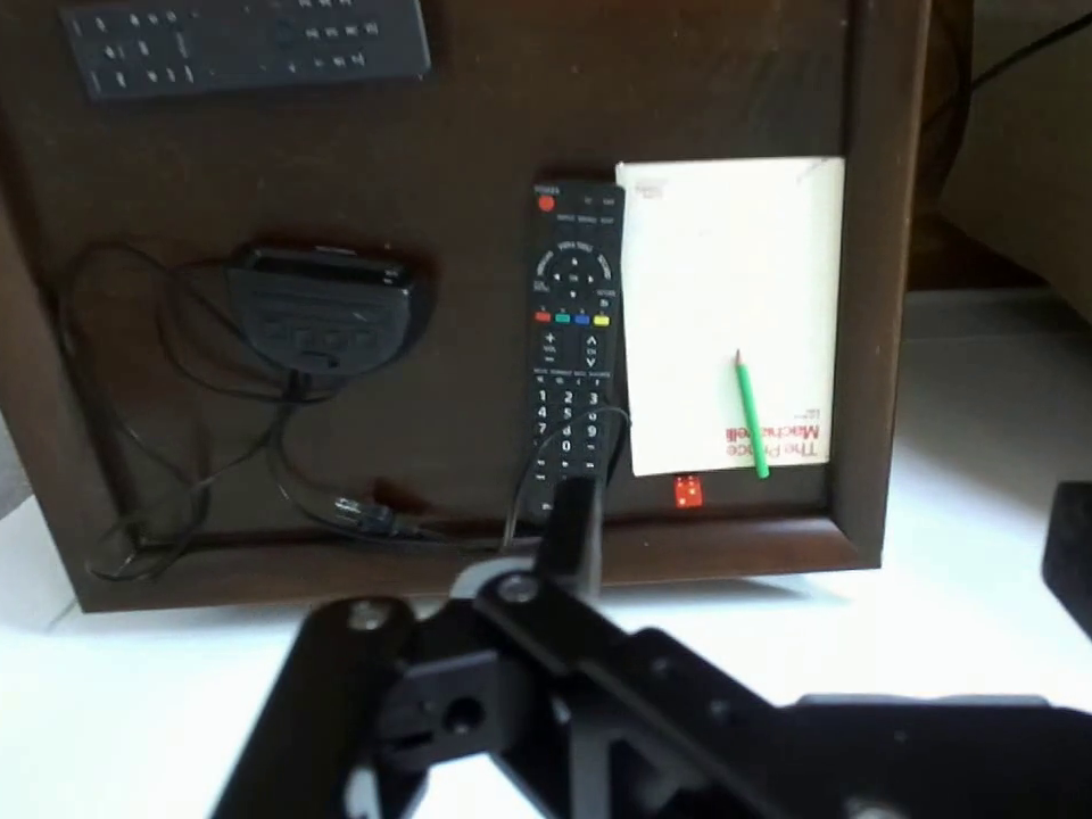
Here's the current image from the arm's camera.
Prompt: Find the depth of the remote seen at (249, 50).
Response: 40.7 cm

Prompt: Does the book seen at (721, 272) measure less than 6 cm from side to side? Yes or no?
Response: no

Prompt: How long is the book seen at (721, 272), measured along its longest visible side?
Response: 18.7 cm

